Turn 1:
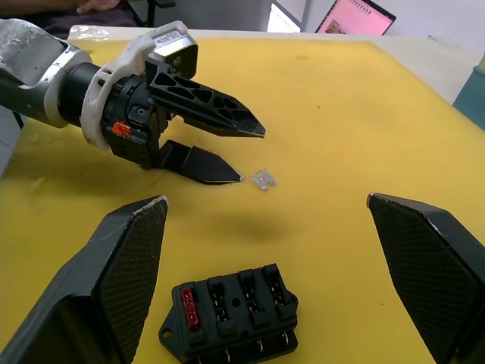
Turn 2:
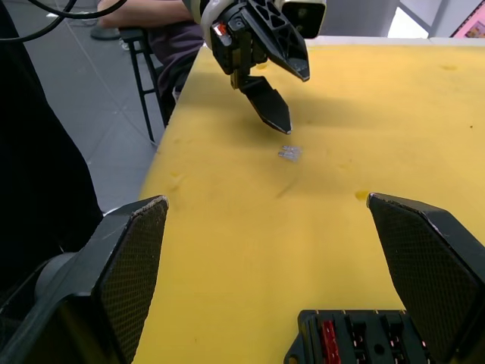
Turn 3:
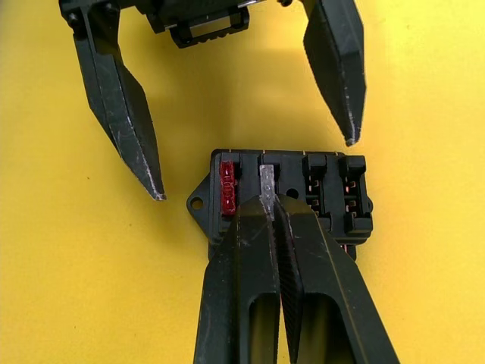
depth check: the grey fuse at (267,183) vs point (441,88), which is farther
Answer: point (441,88)
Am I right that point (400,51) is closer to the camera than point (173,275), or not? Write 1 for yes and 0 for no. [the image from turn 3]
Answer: 0
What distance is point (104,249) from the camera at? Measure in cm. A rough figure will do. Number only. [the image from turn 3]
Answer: 13
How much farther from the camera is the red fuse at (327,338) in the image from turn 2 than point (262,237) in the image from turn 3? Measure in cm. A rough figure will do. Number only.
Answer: 7
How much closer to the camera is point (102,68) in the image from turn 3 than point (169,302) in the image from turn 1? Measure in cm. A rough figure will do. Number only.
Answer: 7
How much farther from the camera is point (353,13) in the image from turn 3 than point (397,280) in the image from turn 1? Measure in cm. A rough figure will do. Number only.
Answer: 3
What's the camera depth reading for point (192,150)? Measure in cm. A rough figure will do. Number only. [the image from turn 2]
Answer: 28
